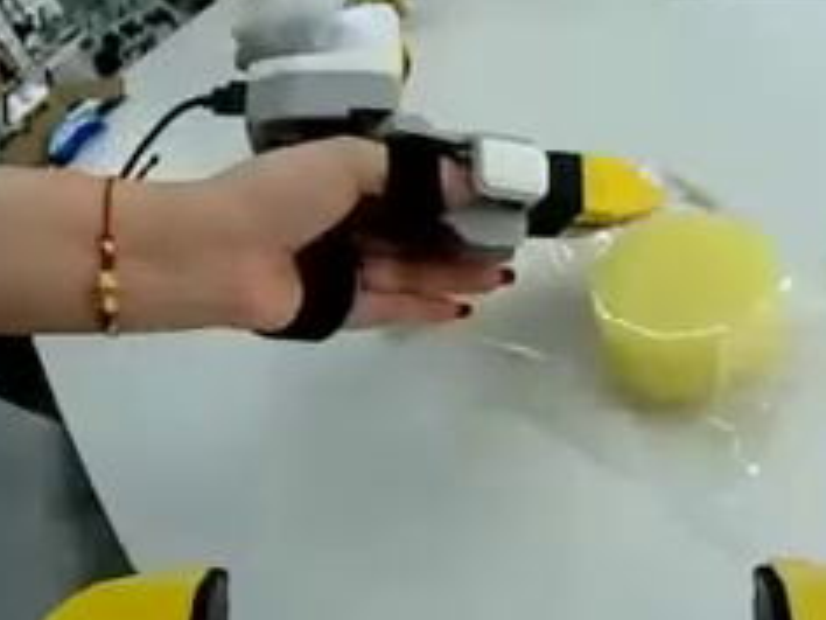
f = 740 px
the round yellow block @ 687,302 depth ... 10.6 in
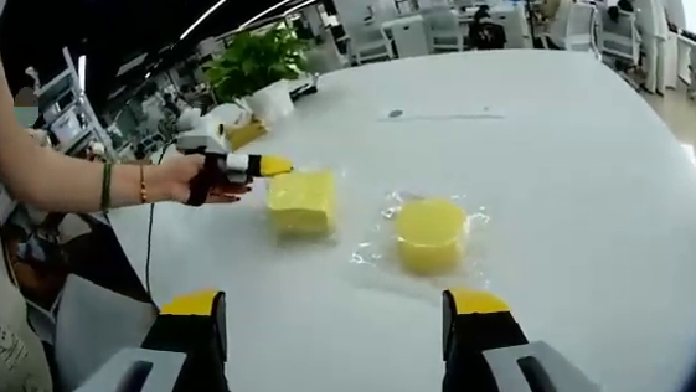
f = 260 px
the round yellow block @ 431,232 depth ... 9.7 in
